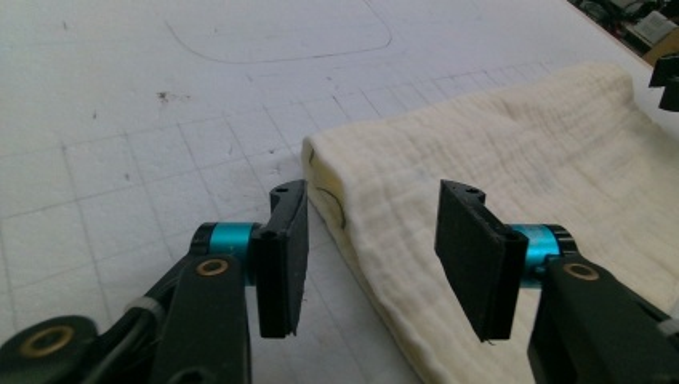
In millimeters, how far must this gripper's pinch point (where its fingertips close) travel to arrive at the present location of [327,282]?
31

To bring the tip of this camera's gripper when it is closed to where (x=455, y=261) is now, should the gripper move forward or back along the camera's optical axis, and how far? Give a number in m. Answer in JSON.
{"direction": "back", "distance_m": 0.025}

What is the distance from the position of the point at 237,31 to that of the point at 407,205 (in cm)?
13.5

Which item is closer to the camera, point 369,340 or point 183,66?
point 369,340

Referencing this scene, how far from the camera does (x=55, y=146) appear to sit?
122 millimetres

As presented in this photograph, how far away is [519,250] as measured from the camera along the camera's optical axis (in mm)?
69

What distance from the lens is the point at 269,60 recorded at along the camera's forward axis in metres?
0.185

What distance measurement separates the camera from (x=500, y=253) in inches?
2.73

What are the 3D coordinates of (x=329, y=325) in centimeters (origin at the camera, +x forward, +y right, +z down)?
(11.7, -0.4, 4.5)

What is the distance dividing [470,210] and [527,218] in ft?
0.365

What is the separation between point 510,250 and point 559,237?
1.8 centimetres

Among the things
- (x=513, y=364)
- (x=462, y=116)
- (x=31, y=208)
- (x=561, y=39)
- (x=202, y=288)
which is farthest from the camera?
(x=561, y=39)

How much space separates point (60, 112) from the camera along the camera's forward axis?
13.0 centimetres

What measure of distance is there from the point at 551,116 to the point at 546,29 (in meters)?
0.185

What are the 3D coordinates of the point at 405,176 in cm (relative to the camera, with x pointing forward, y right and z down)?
(15.6, 3.0, -0.7)

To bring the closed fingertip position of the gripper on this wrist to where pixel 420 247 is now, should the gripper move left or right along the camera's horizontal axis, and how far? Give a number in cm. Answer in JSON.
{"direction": "right", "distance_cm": 2.0}

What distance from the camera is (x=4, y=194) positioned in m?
0.108

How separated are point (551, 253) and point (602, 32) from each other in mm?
474

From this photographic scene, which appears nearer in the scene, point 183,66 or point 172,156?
point 172,156

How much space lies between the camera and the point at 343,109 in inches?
7.14

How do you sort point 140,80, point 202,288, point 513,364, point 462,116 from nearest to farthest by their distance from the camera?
point 202,288, point 513,364, point 140,80, point 462,116

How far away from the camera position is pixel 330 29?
0.726 ft

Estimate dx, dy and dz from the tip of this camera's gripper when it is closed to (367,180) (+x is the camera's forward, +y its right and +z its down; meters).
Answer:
(0.022, 0.001, -0.012)

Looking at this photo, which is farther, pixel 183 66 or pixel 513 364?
pixel 183 66

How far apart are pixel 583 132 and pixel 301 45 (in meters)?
0.197

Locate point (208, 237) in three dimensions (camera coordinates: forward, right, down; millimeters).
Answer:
(78, -29, 10)

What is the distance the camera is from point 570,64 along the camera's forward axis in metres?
0.318
